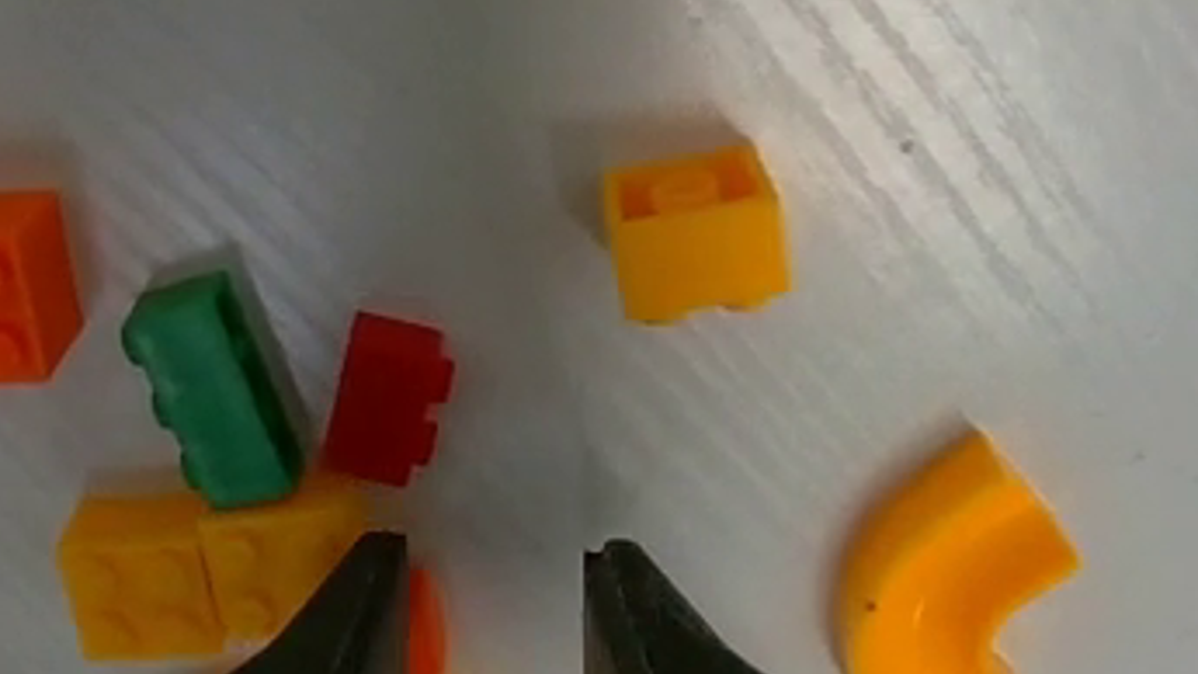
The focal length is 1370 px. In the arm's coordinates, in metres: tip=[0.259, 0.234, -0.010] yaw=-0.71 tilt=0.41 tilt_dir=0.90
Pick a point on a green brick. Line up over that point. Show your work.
Green brick: pixel (189, 338)
Spot straight below the gripper: (494, 523)
Gap right in the picture ≈ -0.031 m
Gap up in the picture ≈ 0.026 m
Picture right, in the arm's axes = (cos(yaw), sin(yaw)) = (cos(-0.71), sin(-0.71)) = (0.758, -0.652)
Picture up, in the arm's axes = (-sin(yaw), cos(yaw)) = (0.652, 0.758)
Move = gap right × picture right + gap up × picture up = -0.031 × (0.758, -0.652) + 0.026 × (0.652, 0.758) = (-0.007, 0.040) m
Target = tip + move = (0.259, 0.234) + (-0.007, 0.040) = (0.252, 0.274) m
Length of the move = √((-0.007)² + 0.040²) = 0.041 m
Already lined up (within 0.02 m)? 0.041 ≥ 0.02, so no
